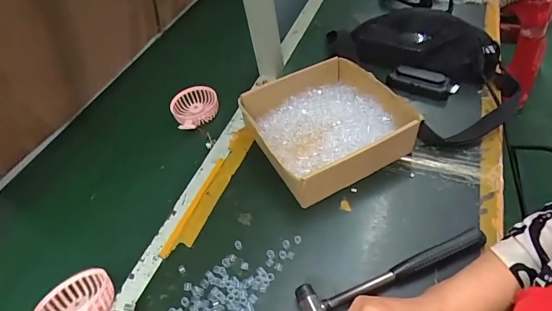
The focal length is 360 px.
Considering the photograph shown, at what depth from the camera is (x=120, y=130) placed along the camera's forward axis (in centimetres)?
90.8

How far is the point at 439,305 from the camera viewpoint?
0.344m

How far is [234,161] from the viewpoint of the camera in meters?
0.563

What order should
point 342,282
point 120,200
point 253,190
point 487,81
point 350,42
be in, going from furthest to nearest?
1. point 120,200
2. point 350,42
3. point 487,81
4. point 253,190
5. point 342,282

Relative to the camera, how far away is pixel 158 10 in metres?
0.800

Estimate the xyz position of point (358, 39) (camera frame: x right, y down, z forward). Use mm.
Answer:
(156, -219, 673)

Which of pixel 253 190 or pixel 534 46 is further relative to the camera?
pixel 534 46

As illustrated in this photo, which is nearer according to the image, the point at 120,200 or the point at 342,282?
the point at 342,282

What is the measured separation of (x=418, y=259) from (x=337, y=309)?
0.114 m

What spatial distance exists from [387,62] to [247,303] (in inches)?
18.82

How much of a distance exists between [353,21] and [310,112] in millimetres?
246

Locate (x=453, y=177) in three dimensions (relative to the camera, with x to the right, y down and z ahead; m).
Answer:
(0.253, 0.031, 0.507)

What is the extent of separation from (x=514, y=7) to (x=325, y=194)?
117.3cm

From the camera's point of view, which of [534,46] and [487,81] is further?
[534,46]

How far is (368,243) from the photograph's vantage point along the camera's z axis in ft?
1.508

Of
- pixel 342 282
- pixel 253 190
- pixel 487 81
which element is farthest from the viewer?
pixel 487 81

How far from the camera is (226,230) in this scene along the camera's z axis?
0.489 metres

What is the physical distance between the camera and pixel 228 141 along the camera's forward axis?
597 mm

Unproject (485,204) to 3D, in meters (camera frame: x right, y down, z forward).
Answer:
(0.278, 0.066, 0.472)

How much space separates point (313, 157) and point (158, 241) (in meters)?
0.255

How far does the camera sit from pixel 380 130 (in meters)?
0.543

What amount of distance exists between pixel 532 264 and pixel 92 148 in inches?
37.14

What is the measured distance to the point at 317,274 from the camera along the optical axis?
0.438m
